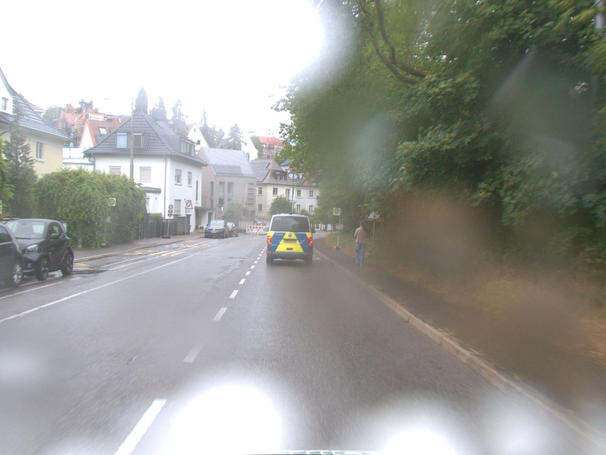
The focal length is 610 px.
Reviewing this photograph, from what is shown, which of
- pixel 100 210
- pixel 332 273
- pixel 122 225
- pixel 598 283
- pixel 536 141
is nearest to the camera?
pixel 598 283

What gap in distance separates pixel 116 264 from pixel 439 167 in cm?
1325

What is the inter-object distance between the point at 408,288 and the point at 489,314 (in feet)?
13.6

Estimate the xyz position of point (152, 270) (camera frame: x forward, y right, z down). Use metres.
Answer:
(19.93, -4.94, 1.32)

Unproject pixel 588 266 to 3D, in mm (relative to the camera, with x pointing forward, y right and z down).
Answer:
(11137, 5141, 666)

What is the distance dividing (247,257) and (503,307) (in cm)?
1917

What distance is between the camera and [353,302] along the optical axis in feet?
42.1

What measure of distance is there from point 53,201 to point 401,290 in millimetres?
22186

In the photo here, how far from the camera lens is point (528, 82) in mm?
12831

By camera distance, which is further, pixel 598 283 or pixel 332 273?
pixel 332 273

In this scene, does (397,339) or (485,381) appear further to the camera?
(397,339)

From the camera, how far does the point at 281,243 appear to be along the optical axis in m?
23.2

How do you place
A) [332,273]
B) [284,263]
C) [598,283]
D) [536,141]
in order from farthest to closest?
[284,263]
[332,273]
[536,141]
[598,283]

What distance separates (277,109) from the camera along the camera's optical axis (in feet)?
110

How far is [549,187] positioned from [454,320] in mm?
3407

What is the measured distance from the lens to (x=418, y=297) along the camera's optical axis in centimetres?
1254

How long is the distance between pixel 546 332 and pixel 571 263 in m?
3.61

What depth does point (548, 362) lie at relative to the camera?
6.62 m

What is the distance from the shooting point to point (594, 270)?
11066 mm

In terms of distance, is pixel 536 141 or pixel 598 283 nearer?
pixel 598 283

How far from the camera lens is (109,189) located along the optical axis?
3338cm

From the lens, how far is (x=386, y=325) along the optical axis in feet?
32.1

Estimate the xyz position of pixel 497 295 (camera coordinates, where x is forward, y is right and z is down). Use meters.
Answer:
(10.65, 3.36, 1.11)
